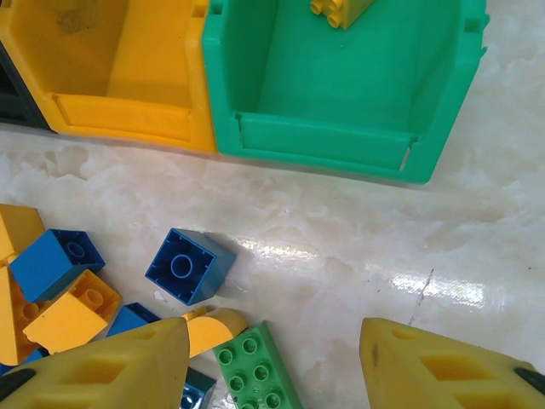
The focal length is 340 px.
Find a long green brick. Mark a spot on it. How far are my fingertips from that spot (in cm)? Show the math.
Where the fingertips would meet: at (274, 334), depth ~ 9.3 cm
Long green brick: at (256, 375), depth ~ 19.1 cm
Forward = object depth - fingertip depth = 19.1 - 9.3 = 9.8 cm
Right of the fingertips ~ -1.0 cm
Down from the fingertips ~ 6.0 cm
Distance = sqrt(forward**2 + right**2 + down**2) = sqrt(9.8**2 + (-1.0)**2 + 6.0**2) = 11.5 cm
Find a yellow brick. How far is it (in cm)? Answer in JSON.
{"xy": [83, 310], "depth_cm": 20.1}
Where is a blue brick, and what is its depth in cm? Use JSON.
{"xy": [190, 267], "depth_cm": 19.0}
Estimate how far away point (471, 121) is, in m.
0.20
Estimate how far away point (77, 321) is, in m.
0.20
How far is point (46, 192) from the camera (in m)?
0.26
